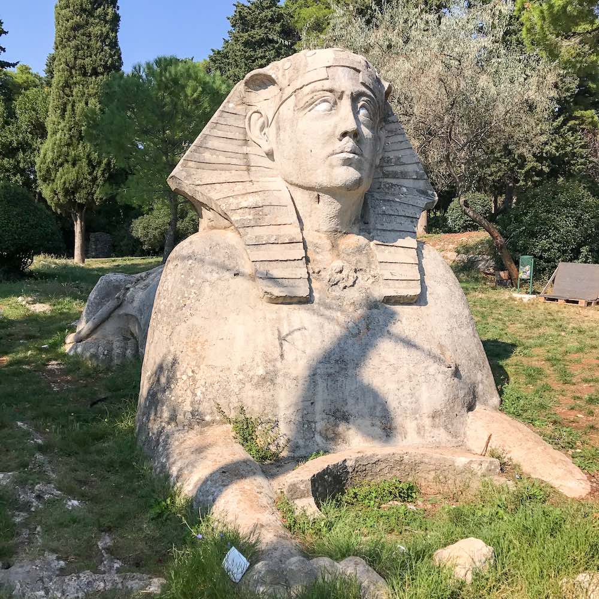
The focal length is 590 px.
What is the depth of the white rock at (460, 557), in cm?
260.2
